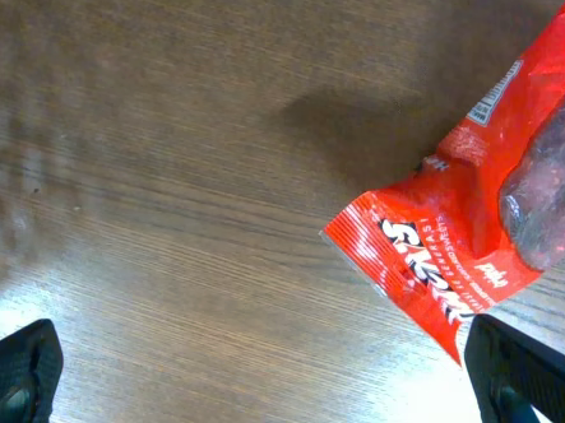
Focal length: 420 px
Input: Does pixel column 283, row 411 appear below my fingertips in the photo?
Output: Yes.
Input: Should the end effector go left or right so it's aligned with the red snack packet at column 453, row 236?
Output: Hmm, right.
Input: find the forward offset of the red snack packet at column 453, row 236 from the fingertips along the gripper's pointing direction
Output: It's 8.4 centimeters.
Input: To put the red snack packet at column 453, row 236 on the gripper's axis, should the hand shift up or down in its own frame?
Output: Move down.
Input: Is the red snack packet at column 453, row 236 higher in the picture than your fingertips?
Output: Yes.
